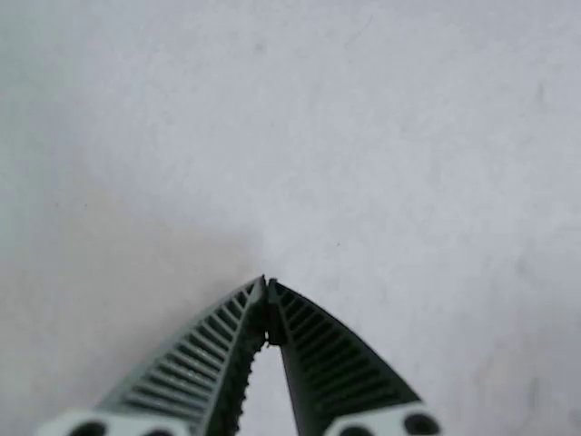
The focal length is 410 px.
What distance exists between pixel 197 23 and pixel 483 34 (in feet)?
0.392

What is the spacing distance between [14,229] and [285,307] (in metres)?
0.103

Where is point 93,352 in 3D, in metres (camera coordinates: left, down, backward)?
(0.066, 0.045, -0.139)

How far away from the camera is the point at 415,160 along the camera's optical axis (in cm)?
16.1

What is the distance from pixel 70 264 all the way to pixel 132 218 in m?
0.026

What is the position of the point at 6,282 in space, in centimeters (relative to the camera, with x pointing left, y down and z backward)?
(9.7, 2.2, -14.1)

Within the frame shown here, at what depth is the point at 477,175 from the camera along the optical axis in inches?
6.39

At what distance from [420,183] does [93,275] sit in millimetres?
125

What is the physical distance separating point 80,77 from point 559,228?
0.636ft

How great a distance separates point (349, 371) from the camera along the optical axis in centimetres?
9.0

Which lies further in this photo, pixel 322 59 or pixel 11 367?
pixel 322 59

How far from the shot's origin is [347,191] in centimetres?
15.7

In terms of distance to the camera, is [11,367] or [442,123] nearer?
[11,367]

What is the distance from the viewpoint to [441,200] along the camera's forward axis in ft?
0.522

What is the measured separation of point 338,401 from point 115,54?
14.8 centimetres

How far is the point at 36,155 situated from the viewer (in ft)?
0.492

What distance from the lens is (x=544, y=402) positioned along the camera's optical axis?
0.147 meters

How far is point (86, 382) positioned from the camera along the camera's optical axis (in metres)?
0.137

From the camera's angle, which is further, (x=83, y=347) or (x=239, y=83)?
(x=239, y=83)

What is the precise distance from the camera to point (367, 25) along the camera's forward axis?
0.562 feet

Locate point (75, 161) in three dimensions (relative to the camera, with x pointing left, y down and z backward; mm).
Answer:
(79, -21, -151)
